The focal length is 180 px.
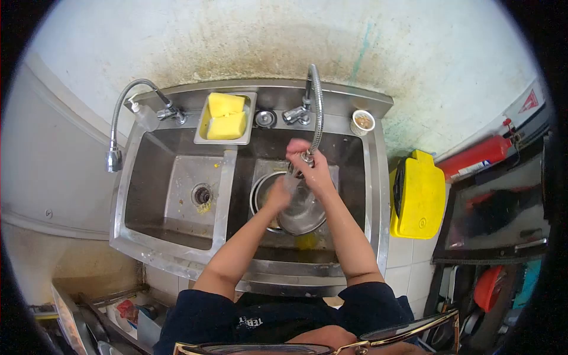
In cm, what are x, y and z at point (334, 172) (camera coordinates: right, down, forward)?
(26.3, -3.2, 82.1)

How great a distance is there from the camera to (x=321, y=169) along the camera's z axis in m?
0.368

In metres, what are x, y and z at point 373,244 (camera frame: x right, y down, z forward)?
(0.285, 0.194, 0.462)

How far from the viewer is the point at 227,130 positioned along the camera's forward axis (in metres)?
0.483

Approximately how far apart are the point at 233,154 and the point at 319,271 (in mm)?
437

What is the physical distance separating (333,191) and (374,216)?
218mm

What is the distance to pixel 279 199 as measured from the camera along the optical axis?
1.481 ft

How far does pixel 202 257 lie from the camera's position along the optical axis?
0.475m

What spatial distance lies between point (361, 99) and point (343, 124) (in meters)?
0.117

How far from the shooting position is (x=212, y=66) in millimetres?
431

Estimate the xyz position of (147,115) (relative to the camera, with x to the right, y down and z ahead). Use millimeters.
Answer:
(-488, -238, 528)

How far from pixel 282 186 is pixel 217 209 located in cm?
20.3

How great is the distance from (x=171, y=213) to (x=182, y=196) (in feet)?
0.342

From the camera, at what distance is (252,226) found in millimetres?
402

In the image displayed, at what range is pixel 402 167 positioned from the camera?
0.728m

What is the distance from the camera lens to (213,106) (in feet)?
1.696

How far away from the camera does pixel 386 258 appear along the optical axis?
1.427 ft

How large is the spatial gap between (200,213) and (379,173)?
762 millimetres
